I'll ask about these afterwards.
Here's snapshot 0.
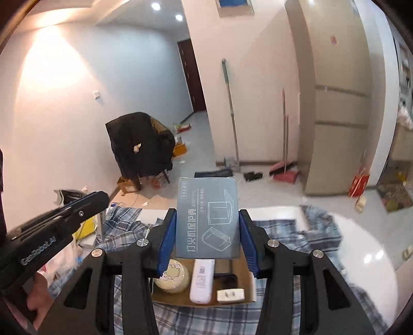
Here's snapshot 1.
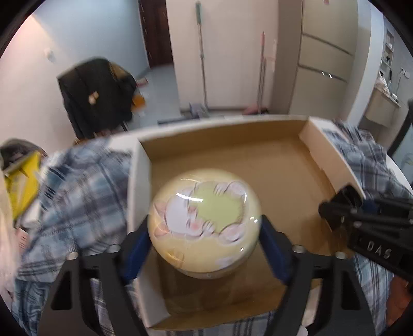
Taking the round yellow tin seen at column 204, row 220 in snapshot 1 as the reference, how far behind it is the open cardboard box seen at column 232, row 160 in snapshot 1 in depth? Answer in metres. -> Looks like 0.114 metres.
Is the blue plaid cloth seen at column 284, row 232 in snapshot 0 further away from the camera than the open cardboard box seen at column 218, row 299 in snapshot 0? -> Yes.
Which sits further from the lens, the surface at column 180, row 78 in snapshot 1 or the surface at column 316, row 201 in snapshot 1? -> That would be the surface at column 180, row 78 in snapshot 1.
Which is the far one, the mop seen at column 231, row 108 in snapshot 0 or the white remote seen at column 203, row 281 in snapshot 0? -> It would be the mop.
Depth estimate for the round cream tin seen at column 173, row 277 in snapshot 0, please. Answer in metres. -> 0.248 metres or so.
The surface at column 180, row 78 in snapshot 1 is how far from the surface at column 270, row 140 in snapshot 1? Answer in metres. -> 1.420 metres
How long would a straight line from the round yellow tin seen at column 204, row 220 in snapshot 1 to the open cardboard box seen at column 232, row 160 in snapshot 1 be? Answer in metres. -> The distance is about 0.126 metres.
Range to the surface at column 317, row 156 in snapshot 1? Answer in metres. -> The surface at column 317, row 156 in snapshot 1 sits about 0.185 metres away.
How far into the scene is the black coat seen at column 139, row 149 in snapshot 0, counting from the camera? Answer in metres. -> The camera is 1.367 metres from the black coat seen at column 139, row 149 in snapshot 0.
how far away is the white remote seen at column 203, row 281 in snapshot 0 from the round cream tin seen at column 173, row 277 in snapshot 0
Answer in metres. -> Roughly 0.056 metres.
